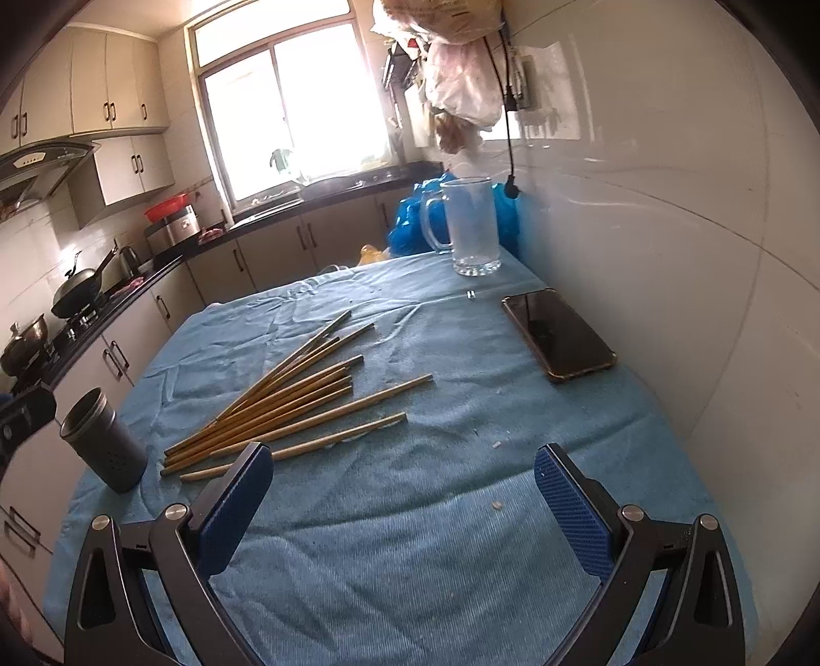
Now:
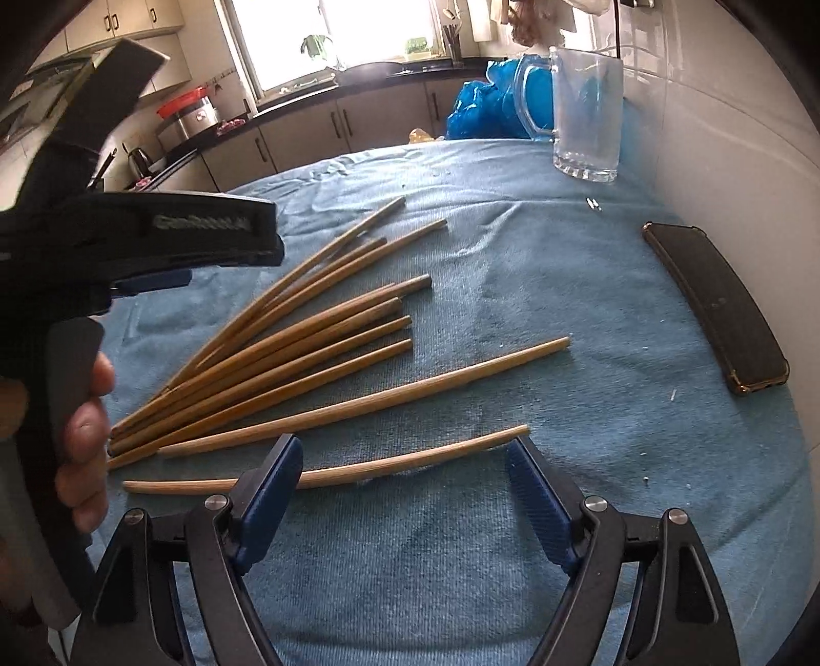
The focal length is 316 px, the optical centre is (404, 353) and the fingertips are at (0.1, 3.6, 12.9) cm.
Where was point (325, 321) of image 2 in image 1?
[305, 383]
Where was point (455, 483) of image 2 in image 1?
[371, 441]
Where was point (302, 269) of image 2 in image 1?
[291, 358]
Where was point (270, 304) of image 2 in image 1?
[274, 377]
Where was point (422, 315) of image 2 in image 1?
[358, 375]
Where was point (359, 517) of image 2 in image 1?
[327, 461]
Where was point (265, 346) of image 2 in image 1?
[271, 398]
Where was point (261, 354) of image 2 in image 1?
[269, 402]
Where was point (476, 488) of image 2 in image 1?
[381, 442]
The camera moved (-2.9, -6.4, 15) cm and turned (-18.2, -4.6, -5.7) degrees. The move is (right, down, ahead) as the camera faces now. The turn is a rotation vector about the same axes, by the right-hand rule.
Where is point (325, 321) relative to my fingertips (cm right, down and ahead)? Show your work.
Match in image 1: (305, 383)
Lens distortion: small
Without the rotation = (305, 383) rotated by (18.2, 4.6, 5.7) degrees = (333, 273)
Disparity in y = 273 − 321 = -48 px
Pixels from centre = 273 − 353 = -80 px
Depth = (focal length × move down − pixels from centre × move ahead) / disparity = (316 × (-6.4) − (-80) × 15) / (-48) = (-2022.4 − (-1200)) / (-48) = -822.4 / (-48) = 17.1 cm
Right of the camera = (x − centre x) × depth / focal length = (325 − 404) × 17.1 / 316 = -4.3 cm
Down from the camera = (y − centre y) × depth / focal length = (321 − 353) × 17.1 / 316 = -1.7 cm
Offset = (right, down, depth) − fingertips = (-4.3, -1.7, 17.1) − (0.1, 3.6, 12.9) = (-4.4, -5.3, 4.2) cm
Between the fingers? no
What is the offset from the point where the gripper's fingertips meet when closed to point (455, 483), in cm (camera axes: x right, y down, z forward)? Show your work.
Match in image 1: (371, 441)
Lens distortion: small
Without the rotation = (371, 441) rotated by (18.2, 4.6, 5.7) degrees = (394, 336)
Disparity in y = 336 − 483 = -147 px
Pixels from centre = 336 − 353 = -17 px
Depth = (focal length × move down − pixels from centre × move ahead) / disparity = (316 × (-6.4) − (-17) × 15) / (-147) = (-2022.4 − (-255)) / (-147) = -1767.4 / (-147) = 12.0 cm
Right of the camera ≈ 2.1 cm
Down from the camera ≈ 5.3 cm
Offset = (right, down, depth) − fingertips = (2.1, 5.3, 12.0) − (0.1, 3.6, 12.9) = (2.0, 1.7, -0.9) cm
Between the fingers? maybe
